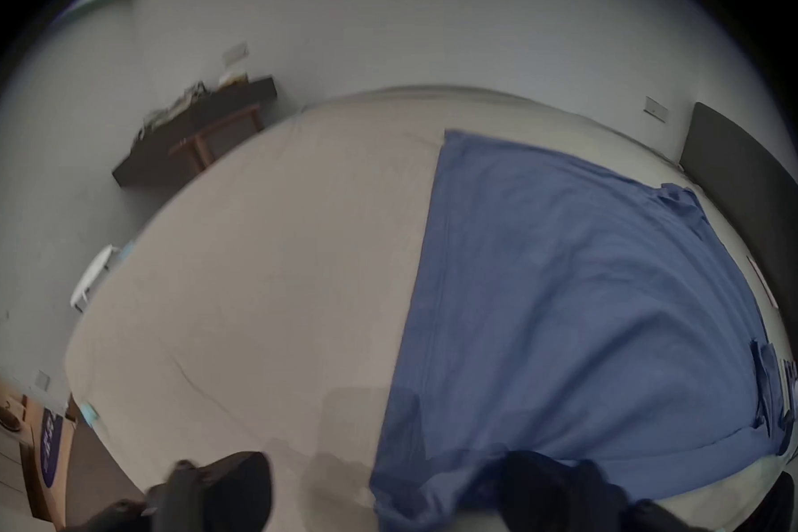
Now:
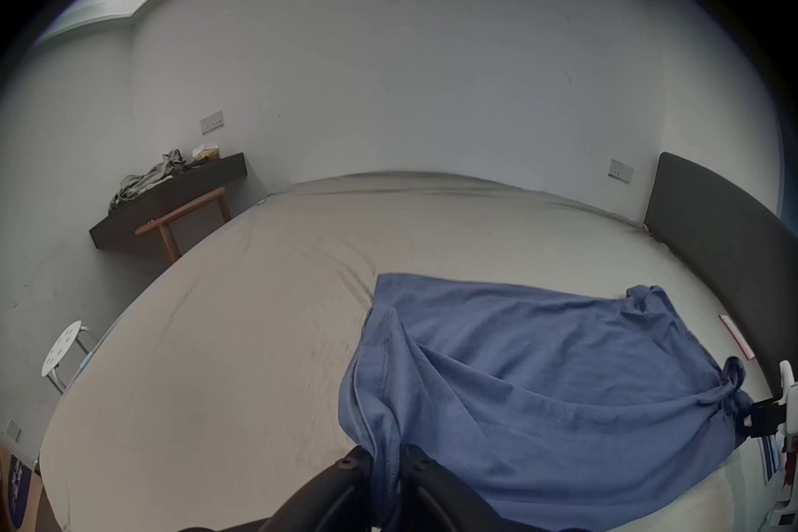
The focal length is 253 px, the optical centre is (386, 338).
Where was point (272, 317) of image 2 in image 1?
[345, 158]
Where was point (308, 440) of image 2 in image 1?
[404, 213]
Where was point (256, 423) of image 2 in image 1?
[346, 211]
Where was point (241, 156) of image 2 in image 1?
[270, 79]
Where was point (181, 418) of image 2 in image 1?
[252, 230]
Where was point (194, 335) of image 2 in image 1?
[260, 183]
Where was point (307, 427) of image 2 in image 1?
[401, 206]
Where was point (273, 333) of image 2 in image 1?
[350, 164]
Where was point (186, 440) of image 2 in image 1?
[259, 241]
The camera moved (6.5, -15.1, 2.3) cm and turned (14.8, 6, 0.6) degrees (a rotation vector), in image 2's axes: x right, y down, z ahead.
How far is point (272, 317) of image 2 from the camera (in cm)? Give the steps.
Match in image 1: (345, 158)
Lens distortion: too large to triangulate
Estimated depth ~ 34.0 cm
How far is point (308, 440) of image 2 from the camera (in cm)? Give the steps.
Match in image 1: (404, 213)
Lens distortion: too large to triangulate
Estimated depth ~ 21.5 cm
